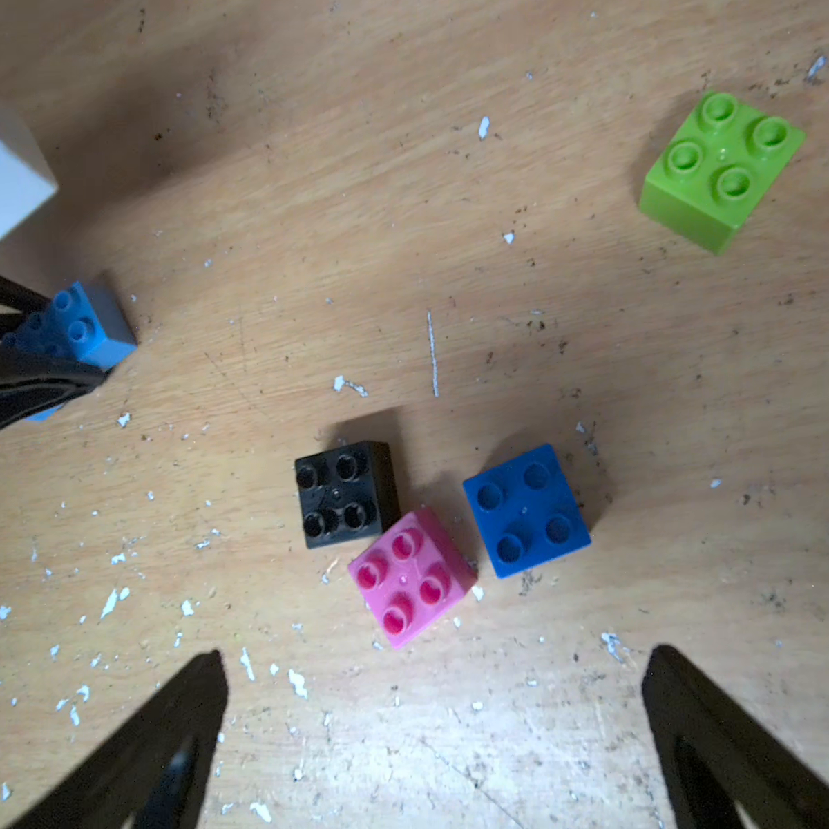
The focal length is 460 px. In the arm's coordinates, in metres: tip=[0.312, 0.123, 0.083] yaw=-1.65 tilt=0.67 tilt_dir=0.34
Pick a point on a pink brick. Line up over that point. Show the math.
Pink brick: at (410, 578)
Going straight down, the gripper lands at: (487, 594)
Error right in the image ≈ -0.023 m
Error up in the image ≈ 0.007 m
Image right, in the arm's axes = (cos(yaw), sin(yaw)) = (cos(-1.65), sin(-1.65)) = (-0.079, -0.997)
Image up, in the arm's axes = (-sin(yaw), cos(yaw)) = (0.997, -0.079)
Move = error right × image right + error up × image up = -0.023 × (-0.079, -0.997) + 0.007 × (0.997, -0.079) = (0.009, 0.022) m
Target = tip + move = (0.312, 0.123) + (0.009, 0.022) = (0.321, 0.145) m
Distance to move = √(0.009² + 0.022²) = 0.024 m
Already lined up (within 0.02 m)? 0.024 ≥ 0.02, so no
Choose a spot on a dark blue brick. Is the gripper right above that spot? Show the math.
Dark blue brick: at (526, 511)
Going straight down, the gripper lands at: (487, 594)
Error right in the image ≈ 0.016 m
Error up in the image ≈ 0.028 m
Image right, in the arm's axes = (cos(yaw), sin(yaw)) = (cos(-1.65), sin(-1.65)) = (-0.079, -0.997)
Image up, in the arm's axes = (-sin(yaw), cos(yaw)) = (0.997, -0.079)
Move = error right × image right + error up × image up = 0.016 × (-0.079, -0.997) + 0.028 × (0.997, -0.079) = (0.027, -0.018) m
Target = tip + move = (0.312, 0.123) + (0.027, -0.018) = (0.339, 0.105) m
Distance to move = √(0.027² + (-0.018)²) = 0.032 m
Lined up (within 0.02 m)? 0.032 ≥ 0.02, so no
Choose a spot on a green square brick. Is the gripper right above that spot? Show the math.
Green square brick: at (721, 168)
Going straight down, the gripper lands at: (487, 594)
Error right in the image ≈ 0.076 m
Error up in the image ≈ 0.124 m
Image right, in the arm's axes = (cos(yaw), sin(yaw)) = (cos(-1.65), sin(-1.65)) = (-0.079, -0.997)
Image up, in the arm's axes = (-sin(yaw), cos(yaw)) = (0.997, -0.079)
Move = error right × image right + error up × image up = 0.076 × (-0.079, -0.997) + 0.124 × (0.997, -0.079) = (0.118, -0.086) m
Target = tip + move = (0.312, 0.123) + (0.118, -0.086) = (0.430, 0.037) m
Distance to move = √(0.118² + (-0.086)²) = 0.146 m
Lined up (within 0.02 m)? 0.146 ≥ 0.02, so no
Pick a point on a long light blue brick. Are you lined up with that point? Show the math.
Long light blue brick: at (89, 326)
Going straight down, the gripper lands at: (487, 594)
Error right in the image ≈ -0.181 m
Error up in the image ≈ 0.102 m
Image right, in the arm's axes = (cos(yaw), sin(yaw)) = (cos(-1.65), sin(-1.65)) = (-0.079, -0.997)
Image up, in the arm's axes = (-sin(yaw), cos(yaw)) = (0.997, -0.079)
Move = error right × image right + error up × image up = -0.181 × (-0.079, -0.997) + 0.102 × (0.997, -0.079) = (0.116, 0.172) m
Target = tip + move = (0.312, 0.123) + (0.116, 0.172) = (0.428, 0.295) m
Distance to move = √(0.116² + 0.172²) = 0.207 m
Lined up (within 0.02 m)? 0.207 ≥ 0.02, so no
